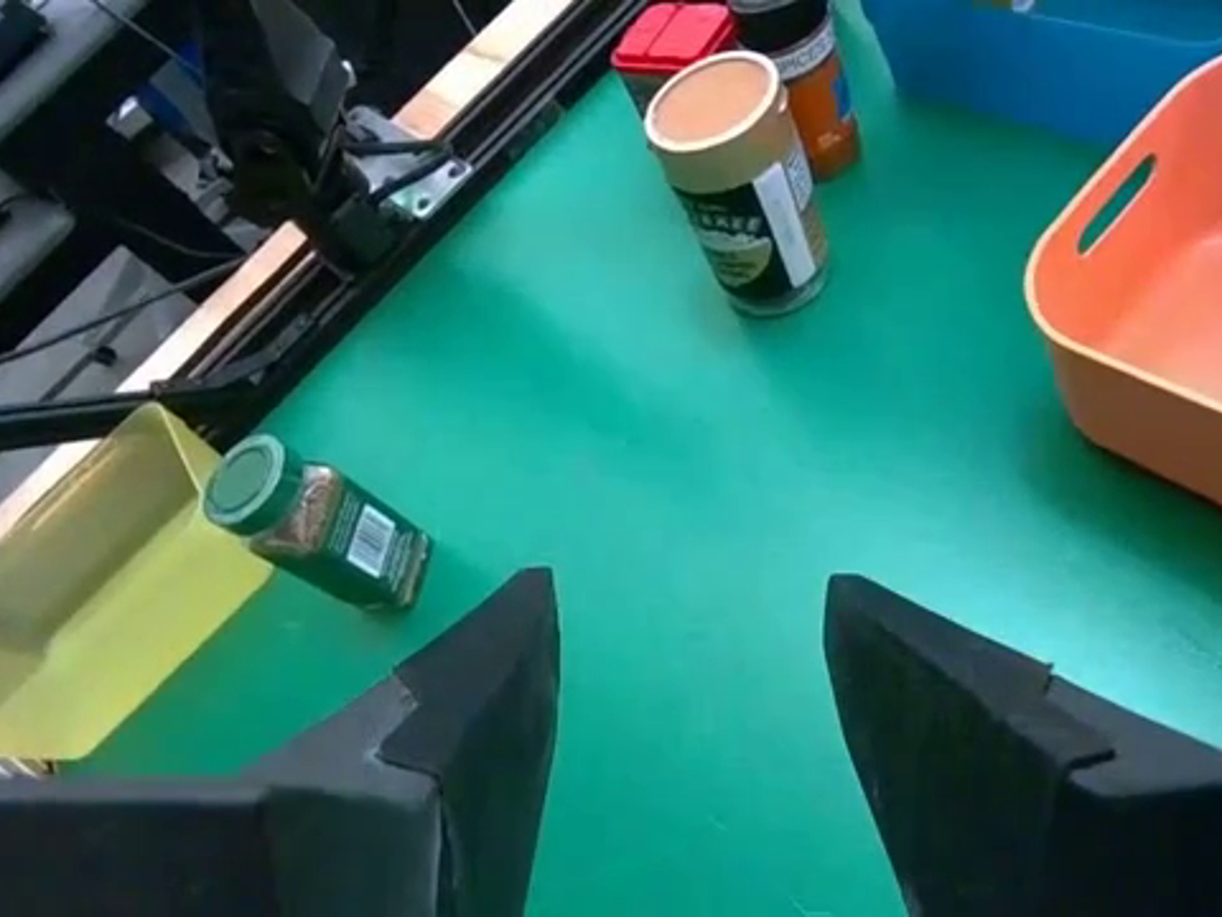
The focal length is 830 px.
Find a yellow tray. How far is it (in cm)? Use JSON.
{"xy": [72, 599], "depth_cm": 52.5}
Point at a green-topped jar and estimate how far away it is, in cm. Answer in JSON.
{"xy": [314, 520], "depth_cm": 36.2}
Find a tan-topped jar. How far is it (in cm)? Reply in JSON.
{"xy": [739, 182], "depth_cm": 34.6}
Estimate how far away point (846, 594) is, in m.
0.10
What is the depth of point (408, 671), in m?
0.07
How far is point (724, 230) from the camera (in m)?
0.37
